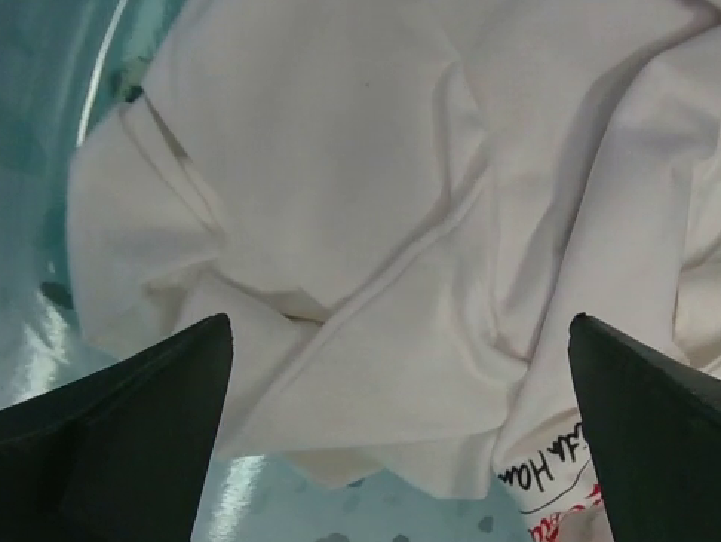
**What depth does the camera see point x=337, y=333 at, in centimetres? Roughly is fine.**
roughly 20 cm

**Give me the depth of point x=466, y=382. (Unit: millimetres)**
roughly 207 mm

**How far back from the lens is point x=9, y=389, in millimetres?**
roughly 220 mm

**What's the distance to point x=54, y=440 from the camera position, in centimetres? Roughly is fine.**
roughly 8 cm

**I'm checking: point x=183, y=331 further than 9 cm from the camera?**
yes

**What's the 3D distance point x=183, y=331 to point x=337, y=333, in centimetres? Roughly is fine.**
roughly 7 cm

